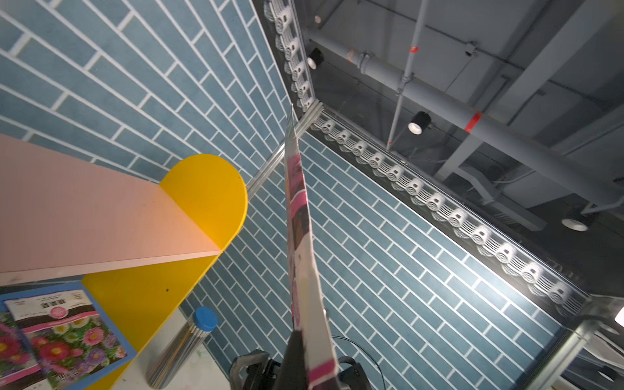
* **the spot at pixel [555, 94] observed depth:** 78 inches
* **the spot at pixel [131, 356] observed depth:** 17 inches
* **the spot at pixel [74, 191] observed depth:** 10 inches
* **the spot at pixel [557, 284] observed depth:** 24 inches
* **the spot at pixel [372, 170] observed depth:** 32 inches
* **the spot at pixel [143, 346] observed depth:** 17 inches
